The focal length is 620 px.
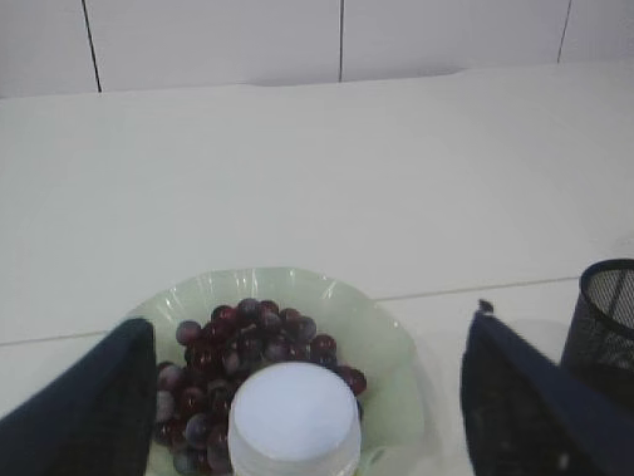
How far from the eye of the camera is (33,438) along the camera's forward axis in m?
0.078

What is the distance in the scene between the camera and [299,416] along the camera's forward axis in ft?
0.631

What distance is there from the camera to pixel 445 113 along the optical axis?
897 mm

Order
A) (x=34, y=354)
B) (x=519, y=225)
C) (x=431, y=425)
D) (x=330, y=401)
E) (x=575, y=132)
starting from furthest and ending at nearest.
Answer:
1. (x=575, y=132)
2. (x=519, y=225)
3. (x=34, y=354)
4. (x=431, y=425)
5. (x=330, y=401)

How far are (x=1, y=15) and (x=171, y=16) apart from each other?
24.0cm

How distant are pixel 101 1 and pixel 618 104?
778 millimetres

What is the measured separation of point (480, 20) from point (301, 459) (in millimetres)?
970

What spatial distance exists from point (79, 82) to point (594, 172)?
29.36 inches

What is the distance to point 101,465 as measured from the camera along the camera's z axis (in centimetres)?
9.3

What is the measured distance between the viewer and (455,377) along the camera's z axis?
478mm

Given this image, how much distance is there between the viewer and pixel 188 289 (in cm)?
47.0

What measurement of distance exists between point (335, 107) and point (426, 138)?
6.31 inches

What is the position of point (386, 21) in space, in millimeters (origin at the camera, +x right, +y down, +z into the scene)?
(112, -349, 984)

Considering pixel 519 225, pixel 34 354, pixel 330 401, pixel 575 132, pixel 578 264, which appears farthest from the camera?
pixel 575 132

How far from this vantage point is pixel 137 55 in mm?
938

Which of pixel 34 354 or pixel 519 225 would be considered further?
pixel 519 225

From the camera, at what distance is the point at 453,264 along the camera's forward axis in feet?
1.951

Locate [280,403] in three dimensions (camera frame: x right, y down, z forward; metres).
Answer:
(-0.011, 0.051, 0.196)

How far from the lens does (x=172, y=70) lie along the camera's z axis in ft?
3.153

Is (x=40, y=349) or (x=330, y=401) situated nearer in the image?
(x=330, y=401)

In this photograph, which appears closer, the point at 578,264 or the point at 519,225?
the point at 578,264

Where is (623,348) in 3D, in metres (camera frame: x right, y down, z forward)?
(0.183, 0.066, 0.385)

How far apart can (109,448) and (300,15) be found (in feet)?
3.068
